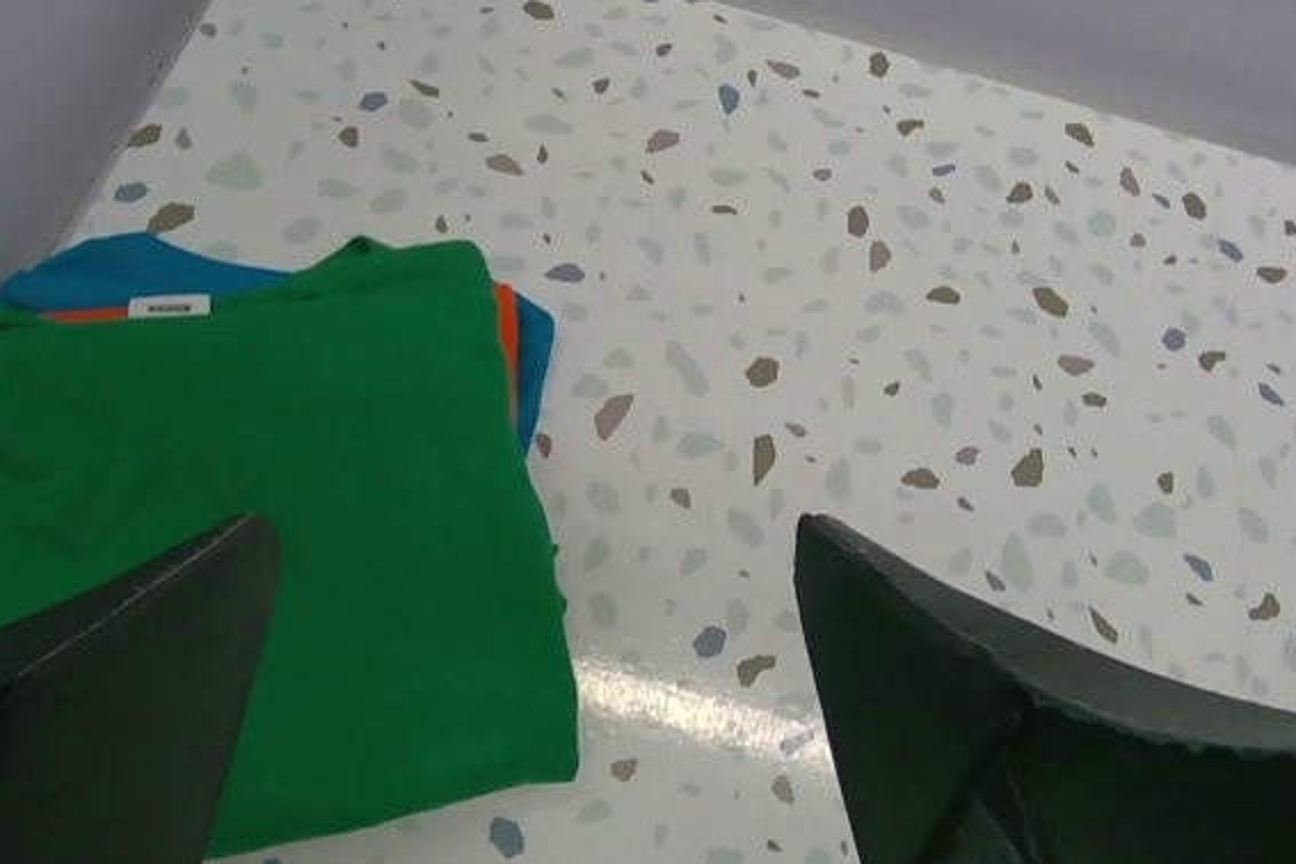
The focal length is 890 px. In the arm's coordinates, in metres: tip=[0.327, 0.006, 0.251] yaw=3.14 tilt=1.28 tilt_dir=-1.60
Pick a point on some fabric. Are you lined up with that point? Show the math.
Fabric: pixel (46, 453)
Going straight down, the gripper lands at: (501, 673)
Gap right in the picture ≈ -0.158 m
Gap up in the picture ≈ 0.066 m
Picture right, in the arm's axes = (cos(yaw), sin(yaw)) = (cos(3.14), sin(3.14)) = (-1.000, 0.002)
Picture up, in the arm's axes = (-sin(yaw), cos(yaw)) = (-0.002, -1.000)
Move = gap right × picture right + gap up × picture up = -0.158 × (-1.000, 0.002) + 0.066 × (-0.002, -1.000) = (0.158, -0.066) m
New position = tip + move = (0.327, 0.006) + (0.158, -0.066) = (0.485, -0.060) m
Distance to move = √(0.158² + (-0.066)²) = 0.171 m
Lined up (within 0.02 m)? 0.171 ≥ 0.02, so no
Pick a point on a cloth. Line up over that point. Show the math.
Cloth: pixel (113, 270)
Going straight down, the gripper lands at: (501, 673)
Gap right in the picture ≈ -0.184 m
Gap up in the picture ≈ 0.180 m
Picture right, in the arm's axes = (cos(yaw), sin(yaw)) = (cos(3.14), sin(3.14)) = (-1.000, 0.002)
Picture up, in the arm's axes = (-sin(yaw), cos(yaw)) = (-0.002, -1.000)
Move = gap right × picture right + gap up × picture up = -0.184 × (-1.000, 0.002) + 0.180 × (-0.002, -1.000) = (0.184, -0.180) m
New position = tip + move = (0.327, 0.006) + (0.184, -0.180) = (0.511, -0.174) m
Distance to move = √(0.184² + (-0.180)²) = 0.257 m
Lined up before the move (within 0.02 m)? 0.257 ≥ 0.02, so no
